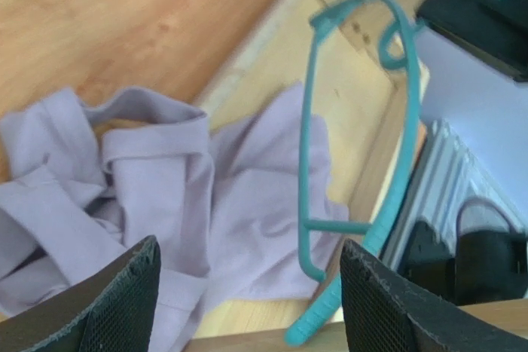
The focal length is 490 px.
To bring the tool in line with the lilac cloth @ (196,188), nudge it left.
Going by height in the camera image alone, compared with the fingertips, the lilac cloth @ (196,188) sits higher.
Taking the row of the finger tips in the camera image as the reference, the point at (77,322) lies below it.
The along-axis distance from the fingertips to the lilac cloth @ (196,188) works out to 17.8 cm.
